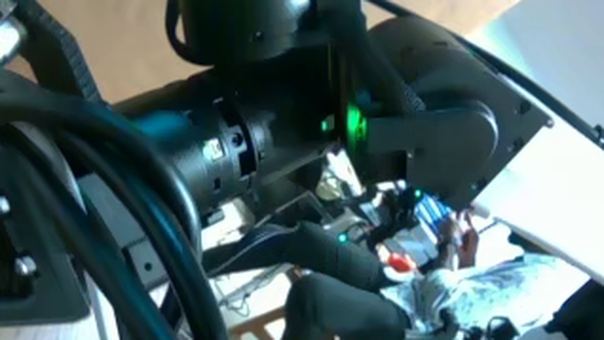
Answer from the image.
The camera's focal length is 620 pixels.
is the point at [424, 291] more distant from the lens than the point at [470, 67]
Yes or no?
yes
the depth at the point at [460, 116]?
Around 0.24 metres.
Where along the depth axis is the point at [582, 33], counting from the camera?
I'd estimate 3.81 metres.
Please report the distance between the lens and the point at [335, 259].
2.06 metres or so.
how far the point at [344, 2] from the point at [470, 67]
My estimate is 0.05 metres.
